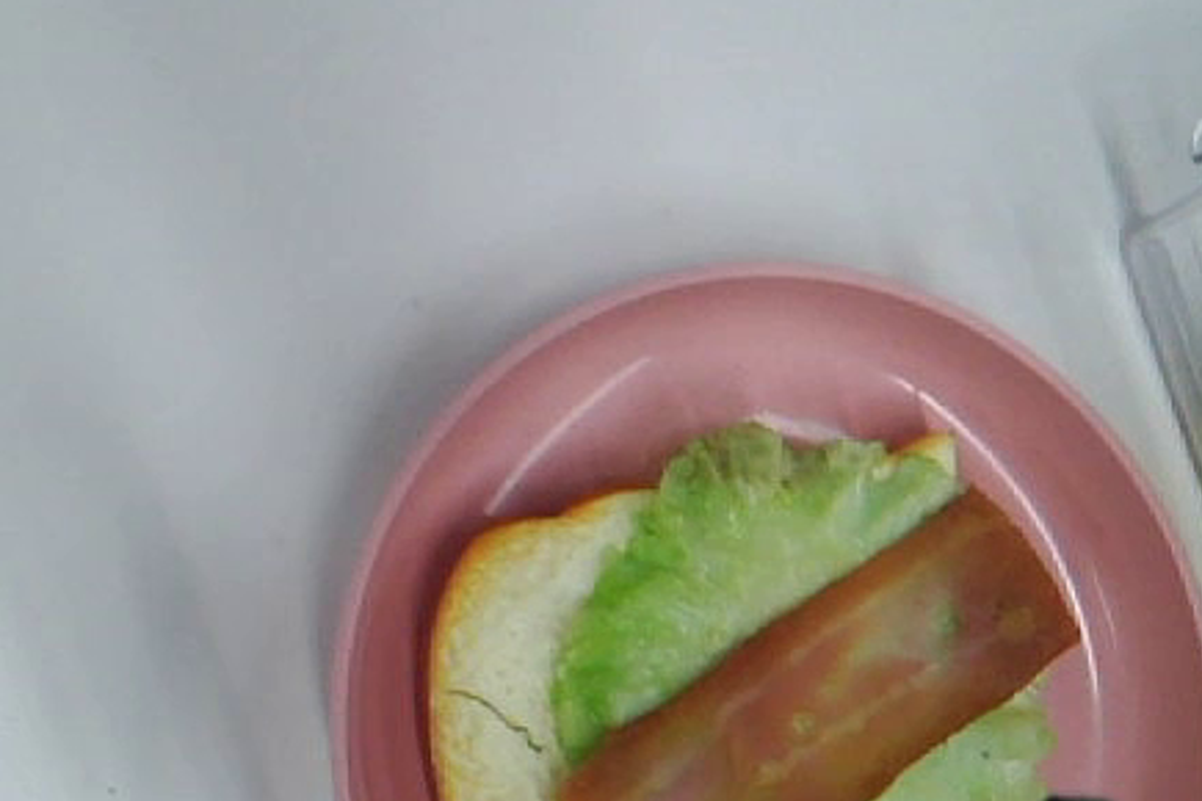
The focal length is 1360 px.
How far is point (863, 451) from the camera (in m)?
0.310
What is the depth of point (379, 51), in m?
0.319
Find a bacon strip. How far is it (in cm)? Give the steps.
Position in the image: (714, 785)
Edges: (755, 637), (869, 799)
Size in the image = √((869 − 755)² + (799 − 637)²) = 198 px
Physical size ≈ 4.4 cm
Distance from the camera = focal length × physical size ÷ size in the image = 1360 × 4.4 ÷ 198 = 30.2 cm
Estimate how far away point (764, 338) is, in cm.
32.1
